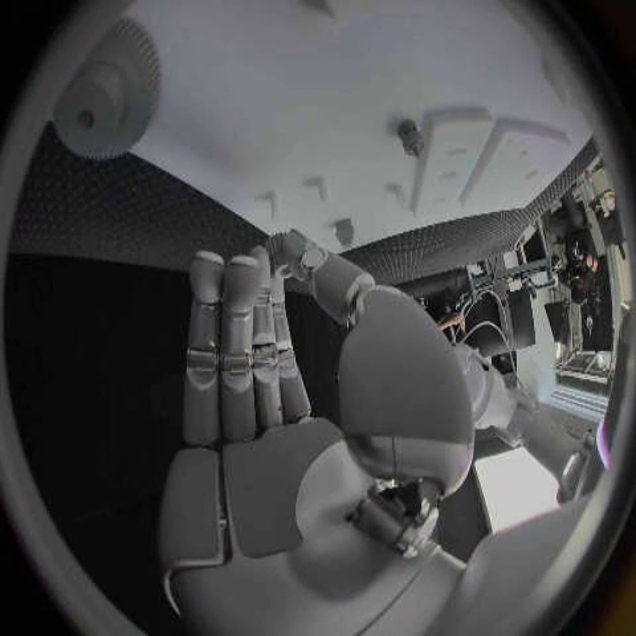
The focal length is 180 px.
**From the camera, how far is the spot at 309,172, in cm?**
11.7cm

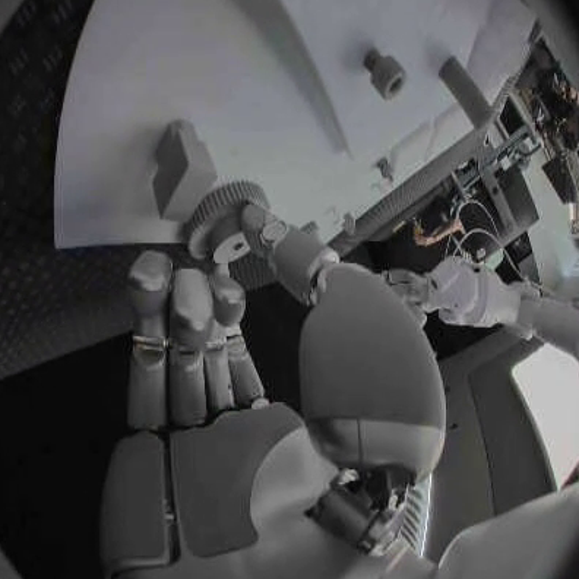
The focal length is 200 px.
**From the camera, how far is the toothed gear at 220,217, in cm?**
10.7cm

